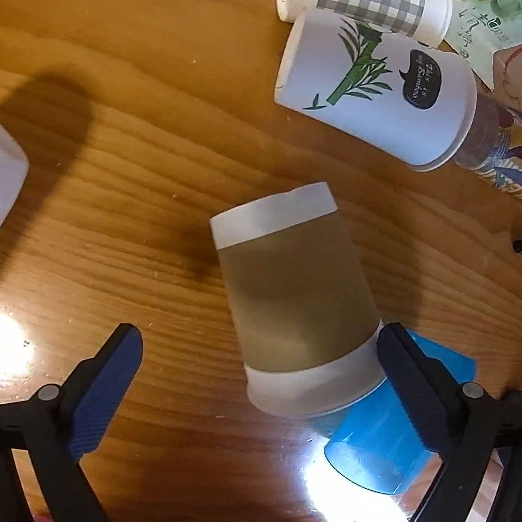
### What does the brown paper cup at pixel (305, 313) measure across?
About 0.056 m

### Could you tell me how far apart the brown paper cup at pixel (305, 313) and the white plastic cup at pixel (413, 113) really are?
About 0.096 m

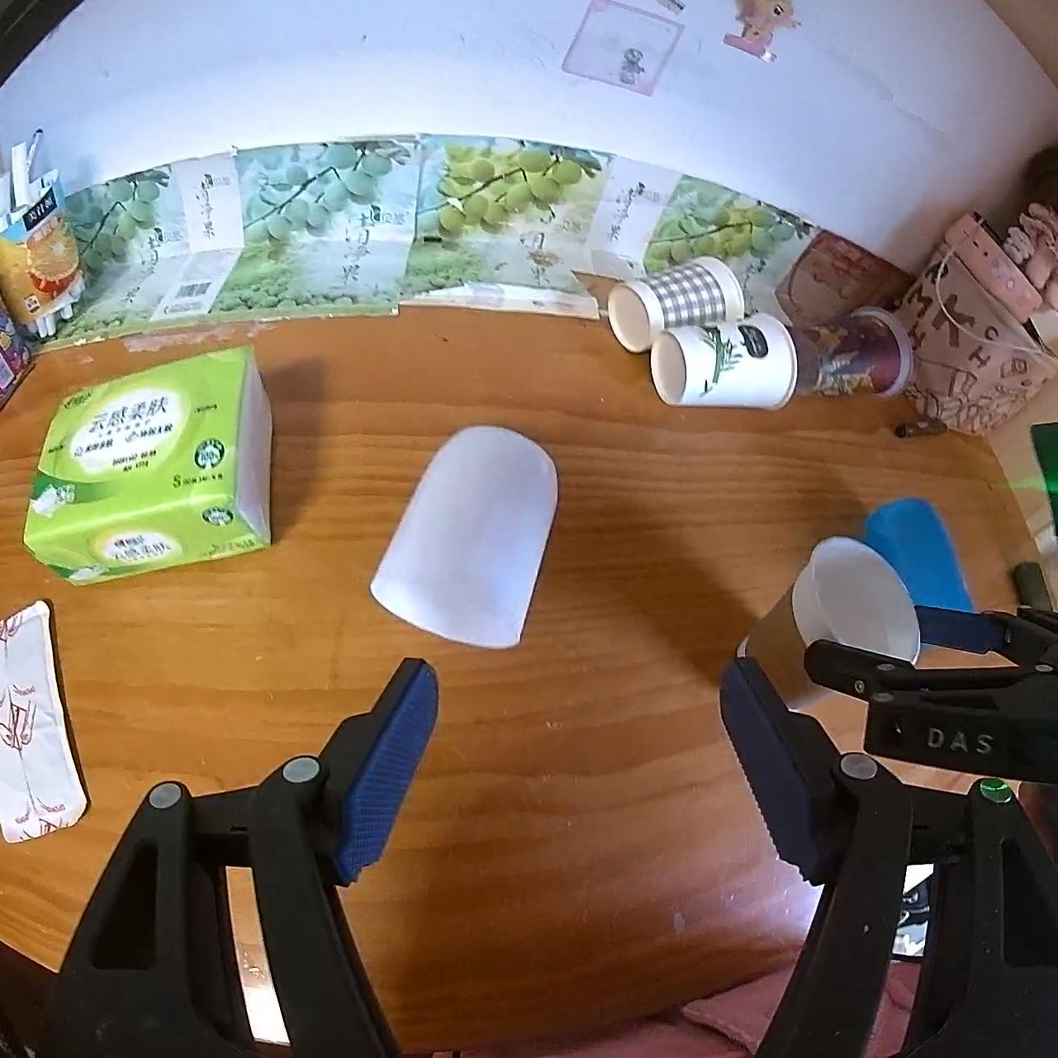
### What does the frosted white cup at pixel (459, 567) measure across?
About 0.064 m

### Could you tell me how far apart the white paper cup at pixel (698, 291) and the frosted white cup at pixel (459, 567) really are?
About 0.266 m

